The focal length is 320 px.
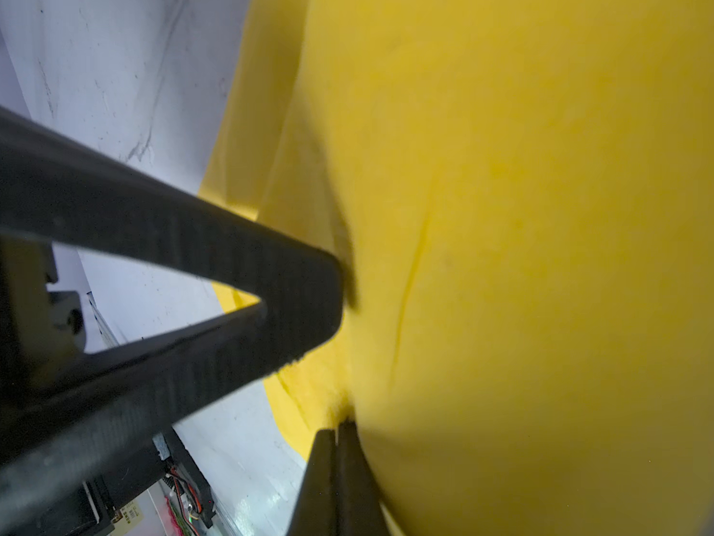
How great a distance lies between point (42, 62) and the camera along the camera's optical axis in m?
0.237

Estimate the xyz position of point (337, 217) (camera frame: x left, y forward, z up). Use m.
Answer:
(0.005, 0.071, 0.011)

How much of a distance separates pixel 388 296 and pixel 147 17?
0.124 m

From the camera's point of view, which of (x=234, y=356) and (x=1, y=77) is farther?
(x=1, y=77)

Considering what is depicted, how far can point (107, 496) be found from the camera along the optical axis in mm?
287

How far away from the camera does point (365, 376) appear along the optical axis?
8.1 centimetres

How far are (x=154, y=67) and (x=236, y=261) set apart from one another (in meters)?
0.109

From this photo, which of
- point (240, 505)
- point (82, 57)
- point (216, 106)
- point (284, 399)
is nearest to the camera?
point (216, 106)

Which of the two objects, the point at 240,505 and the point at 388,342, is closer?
the point at 388,342

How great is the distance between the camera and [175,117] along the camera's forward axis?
11.5 cm

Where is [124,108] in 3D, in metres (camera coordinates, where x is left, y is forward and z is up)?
(0.112, 0.145, 0.072)

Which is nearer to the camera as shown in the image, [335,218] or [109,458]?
[109,458]

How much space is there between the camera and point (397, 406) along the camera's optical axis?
0.249ft

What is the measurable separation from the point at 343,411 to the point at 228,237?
0.203 ft

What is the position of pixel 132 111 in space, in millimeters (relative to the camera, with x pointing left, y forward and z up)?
(105, 141, 68)

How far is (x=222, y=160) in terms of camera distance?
9.8cm

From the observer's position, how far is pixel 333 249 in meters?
0.075

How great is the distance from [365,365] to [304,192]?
0.137ft

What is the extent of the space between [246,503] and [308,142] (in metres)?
0.237

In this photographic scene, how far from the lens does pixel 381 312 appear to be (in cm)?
7.2

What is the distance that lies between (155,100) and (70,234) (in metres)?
0.110

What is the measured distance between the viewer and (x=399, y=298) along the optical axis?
0.068 m

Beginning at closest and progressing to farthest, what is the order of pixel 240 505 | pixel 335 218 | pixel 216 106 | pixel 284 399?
pixel 335 218 < pixel 216 106 < pixel 284 399 < pixel 240 505
